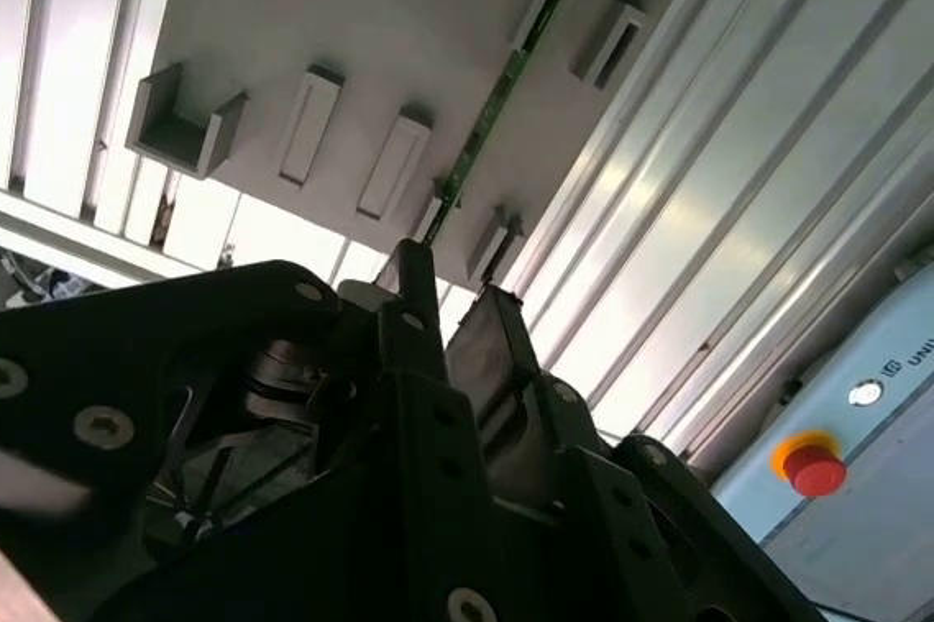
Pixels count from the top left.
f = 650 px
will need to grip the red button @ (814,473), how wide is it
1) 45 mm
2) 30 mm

2)

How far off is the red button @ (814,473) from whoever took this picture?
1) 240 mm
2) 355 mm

2)

